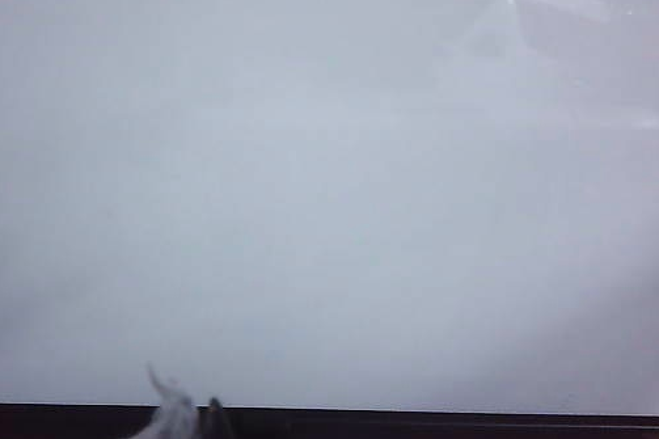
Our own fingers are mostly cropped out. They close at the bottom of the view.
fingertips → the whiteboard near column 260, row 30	262 mm
